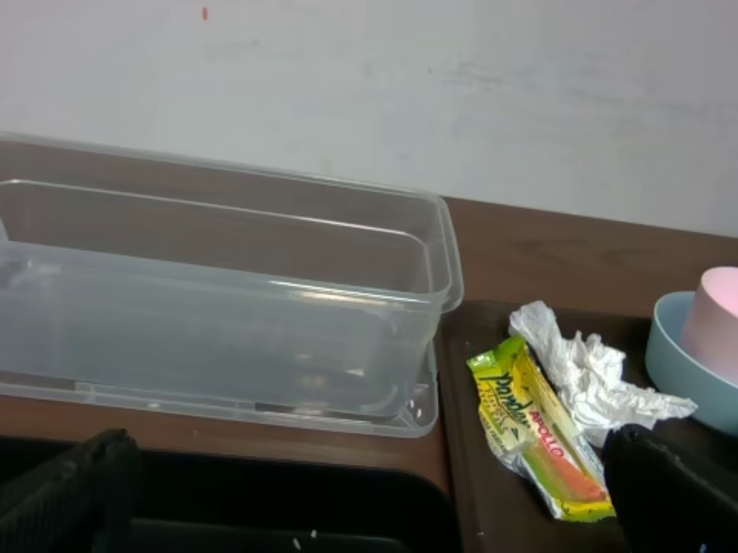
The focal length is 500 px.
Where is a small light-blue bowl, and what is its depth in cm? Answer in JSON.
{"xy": [732, 412], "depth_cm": 31.1}
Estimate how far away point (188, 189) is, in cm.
35.0
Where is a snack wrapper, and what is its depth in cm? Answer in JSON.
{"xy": [538, 444], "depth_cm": 29.8}
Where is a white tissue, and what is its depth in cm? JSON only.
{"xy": [606, 404], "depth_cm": 31.5}
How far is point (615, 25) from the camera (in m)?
0.51
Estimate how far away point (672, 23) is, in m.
0.51
